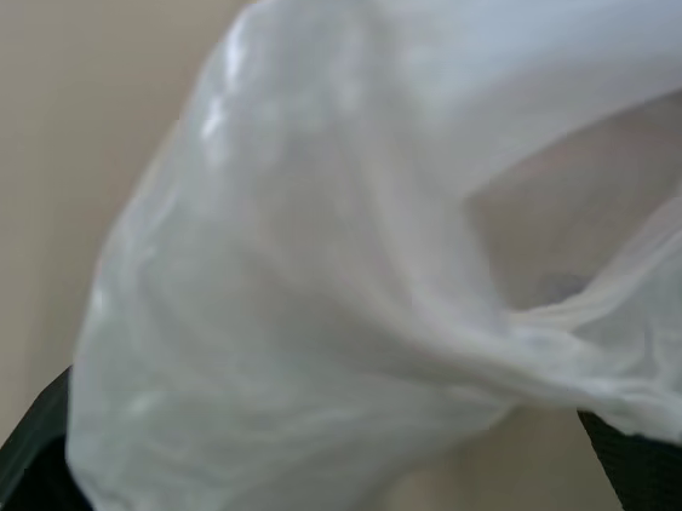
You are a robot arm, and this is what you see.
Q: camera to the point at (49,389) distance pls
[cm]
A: 6.8 centimeters
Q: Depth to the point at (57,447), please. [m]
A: 0.073 meters
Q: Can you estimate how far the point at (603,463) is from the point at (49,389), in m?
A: 0.085 meters
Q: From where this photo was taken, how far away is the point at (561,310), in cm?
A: 7.4 centimeters
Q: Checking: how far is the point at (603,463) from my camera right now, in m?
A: 0.074 meters
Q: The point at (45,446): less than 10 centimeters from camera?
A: Yes
